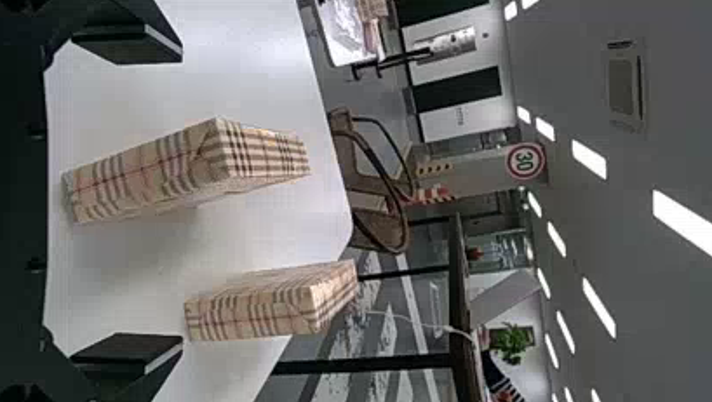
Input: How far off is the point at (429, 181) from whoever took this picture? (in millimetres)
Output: 8218 mm
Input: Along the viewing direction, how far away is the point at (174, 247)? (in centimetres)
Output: 29.2 cm
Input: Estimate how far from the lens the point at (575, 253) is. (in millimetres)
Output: 6525 mm
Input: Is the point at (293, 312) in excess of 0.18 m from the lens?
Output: yes
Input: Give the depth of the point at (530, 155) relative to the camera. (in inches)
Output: 180.4 in
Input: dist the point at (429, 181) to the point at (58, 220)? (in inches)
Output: 323.0 in
